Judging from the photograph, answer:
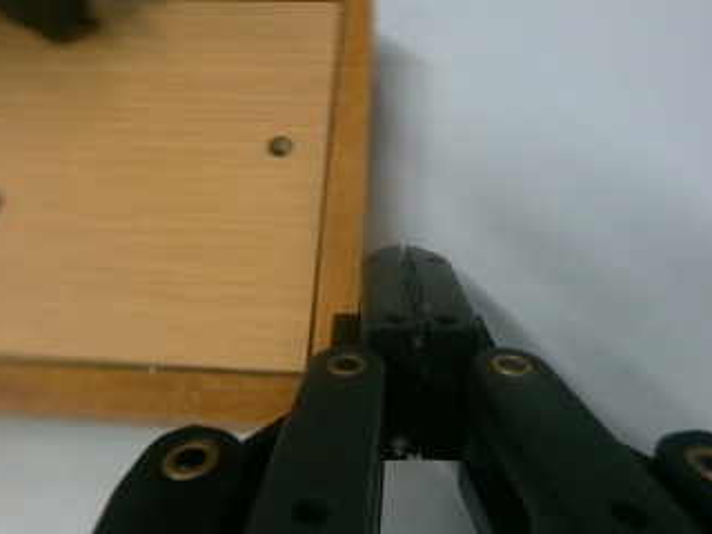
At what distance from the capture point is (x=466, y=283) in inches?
4.58

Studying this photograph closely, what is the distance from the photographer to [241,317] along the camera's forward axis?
0.281 feet

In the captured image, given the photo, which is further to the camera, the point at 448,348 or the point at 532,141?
the point at 532,141

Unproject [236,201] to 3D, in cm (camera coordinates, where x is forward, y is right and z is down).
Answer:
(9.4, -2.3, -1.3)

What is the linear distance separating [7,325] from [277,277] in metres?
0.049

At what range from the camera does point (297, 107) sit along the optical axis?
102mm

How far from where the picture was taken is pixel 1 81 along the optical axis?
4.19 inches

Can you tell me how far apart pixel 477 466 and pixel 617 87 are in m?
0.116

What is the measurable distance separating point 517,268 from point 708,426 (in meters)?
0.048

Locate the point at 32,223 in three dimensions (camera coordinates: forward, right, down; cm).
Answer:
(9.3, -6.3, -0.8)

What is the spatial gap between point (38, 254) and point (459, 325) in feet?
0.258

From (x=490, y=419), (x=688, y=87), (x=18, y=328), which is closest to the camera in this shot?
(x=490, y=419)

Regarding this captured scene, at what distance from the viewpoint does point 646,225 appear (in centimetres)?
11.4

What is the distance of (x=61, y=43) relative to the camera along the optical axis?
0.366ft

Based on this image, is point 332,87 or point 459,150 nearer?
point 332,87

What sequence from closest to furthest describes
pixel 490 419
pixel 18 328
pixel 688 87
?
pixel 490 419
pixel 18 328
pixel 688 87

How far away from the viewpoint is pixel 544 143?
13.1 cm

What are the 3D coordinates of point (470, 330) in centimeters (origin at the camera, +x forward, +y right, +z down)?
(7.3, 1.7, 1.0)

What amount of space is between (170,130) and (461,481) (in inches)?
3.43

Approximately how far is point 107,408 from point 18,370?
18 millimetres

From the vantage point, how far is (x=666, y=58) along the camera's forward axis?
136 millimetres

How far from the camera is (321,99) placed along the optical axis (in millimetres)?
103

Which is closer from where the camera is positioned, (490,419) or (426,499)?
(490,419)
